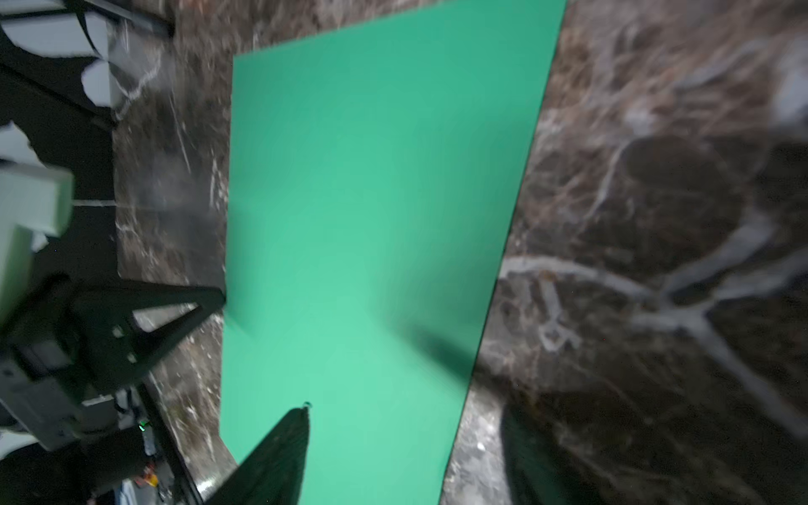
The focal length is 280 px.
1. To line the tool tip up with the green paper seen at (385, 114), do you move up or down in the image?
up
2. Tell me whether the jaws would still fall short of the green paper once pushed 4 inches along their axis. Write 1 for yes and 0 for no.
0
